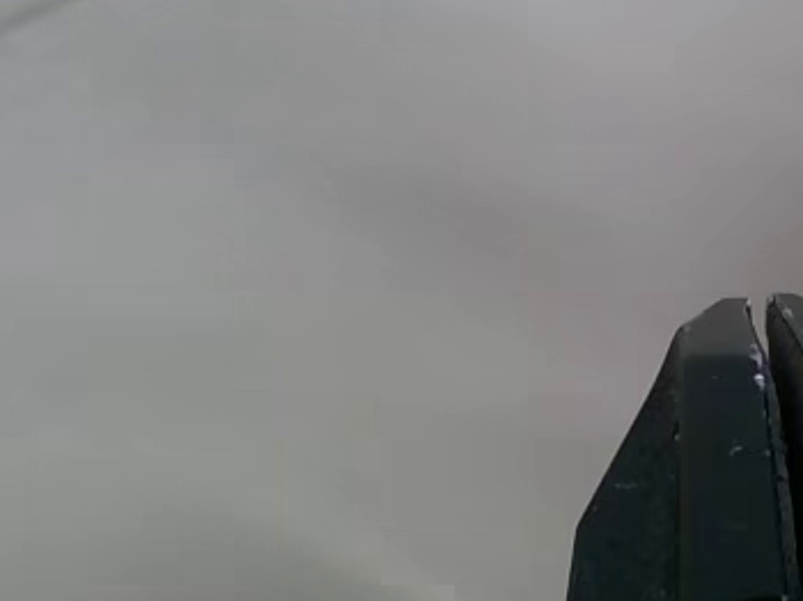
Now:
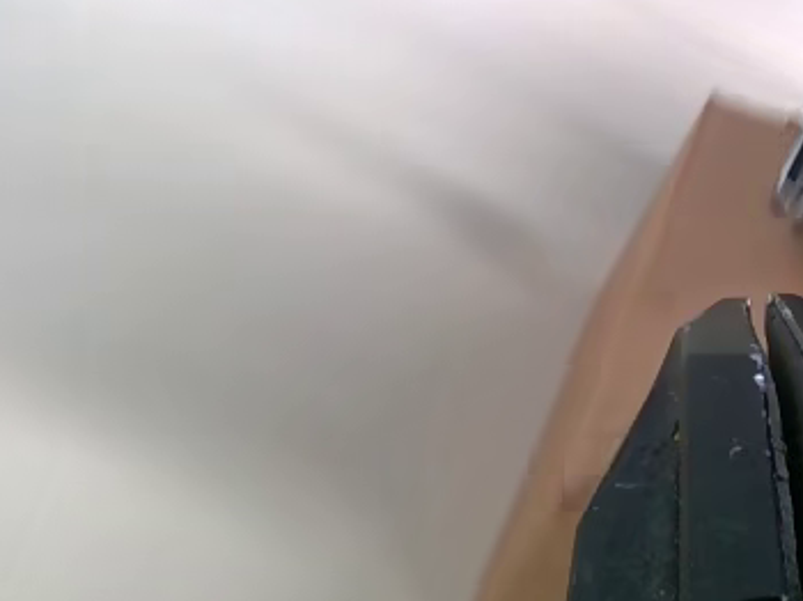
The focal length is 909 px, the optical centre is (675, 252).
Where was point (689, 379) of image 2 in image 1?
on the gripper
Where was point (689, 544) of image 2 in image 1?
on the gripper
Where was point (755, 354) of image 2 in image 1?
on the gripper
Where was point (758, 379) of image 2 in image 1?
on the gripper
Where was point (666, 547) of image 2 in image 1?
on the gripper
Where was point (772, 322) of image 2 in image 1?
on the gripper
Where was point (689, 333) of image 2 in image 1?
on the gripper
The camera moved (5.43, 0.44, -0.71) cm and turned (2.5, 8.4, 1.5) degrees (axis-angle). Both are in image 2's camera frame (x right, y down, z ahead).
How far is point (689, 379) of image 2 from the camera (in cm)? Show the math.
In image 1: it moves with the camera, so can't triangulate
Estimated depth ~ 7.2 cm
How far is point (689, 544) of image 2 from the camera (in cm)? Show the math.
In image 1: it moves with the camera, so can't triangulate
Estimated depth ~ 5.9 cm
